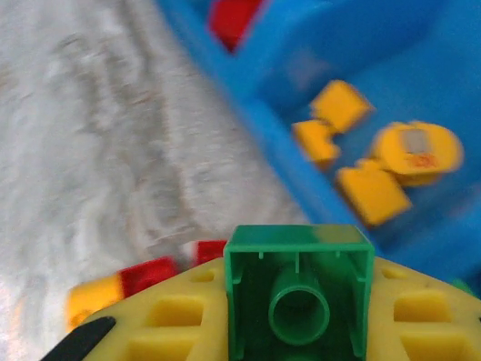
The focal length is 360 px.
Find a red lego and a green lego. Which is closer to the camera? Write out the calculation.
Red lego: pixel (142, 275), depth ≈ 21.7 cm
Green lego: pixel (300, 279), depth ≈ 7.0 cm
Compare the depths: 7.0 < 21.7
Closer to the camera: green lego
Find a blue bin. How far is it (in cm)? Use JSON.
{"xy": [451, 25], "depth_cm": 33.2}
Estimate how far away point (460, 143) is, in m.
0.30
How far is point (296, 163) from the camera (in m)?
0.22
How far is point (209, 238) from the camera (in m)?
0.25
